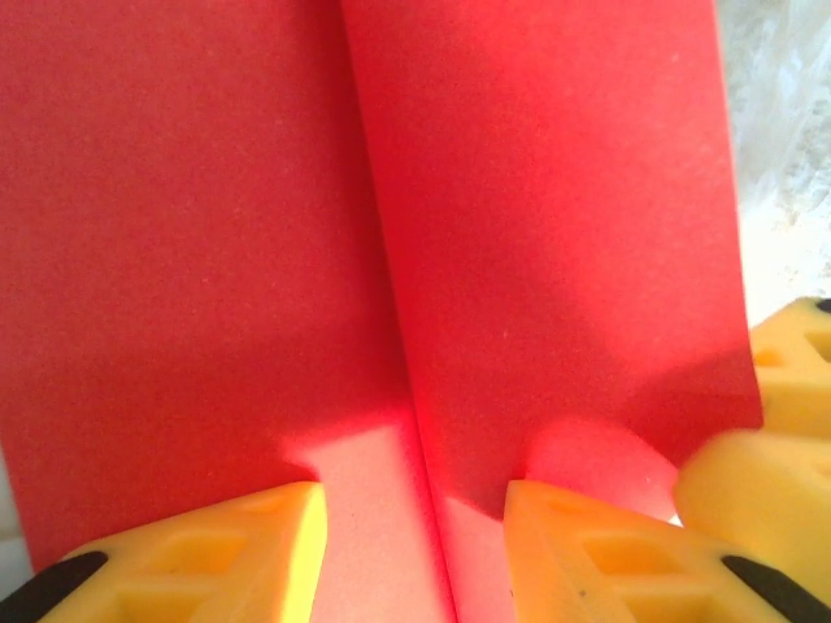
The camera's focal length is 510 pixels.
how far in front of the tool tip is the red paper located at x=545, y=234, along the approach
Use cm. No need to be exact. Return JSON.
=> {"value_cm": 1}
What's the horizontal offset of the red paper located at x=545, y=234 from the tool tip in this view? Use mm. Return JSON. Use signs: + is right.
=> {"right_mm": 21}
